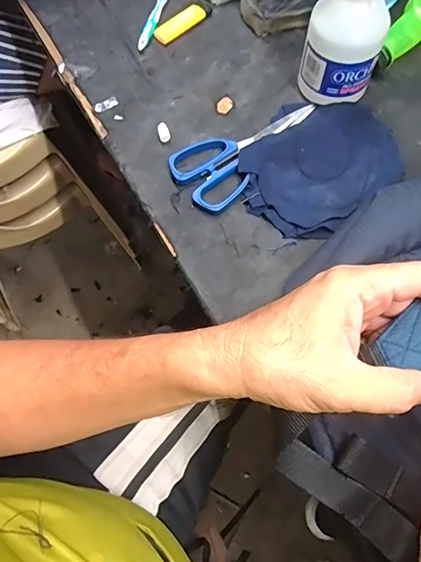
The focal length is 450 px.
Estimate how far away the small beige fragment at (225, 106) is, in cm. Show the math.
Edge pixels: (231, 98), (217, 113)
Physical size across the line of sight ≈ 2.2 cm
Size in pixels = √((231 - 217)² + (113 - 98)²) = 21 px
Distance = focal length × physical size / size in pixels = 450 × 2.2 / 21 = 47.1 cm
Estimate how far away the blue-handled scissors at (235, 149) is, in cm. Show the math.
Edge pixels: (168, 160), (315, 108)
Physical size across the line of sight ≈ 16.8 cm
Size in pixels = √((315 - 168)² + (160 - 108)²) = 156 px
Distance = focal length × physical size / size in pixels = 450 × 16.8 / 156 = 48.5 cm
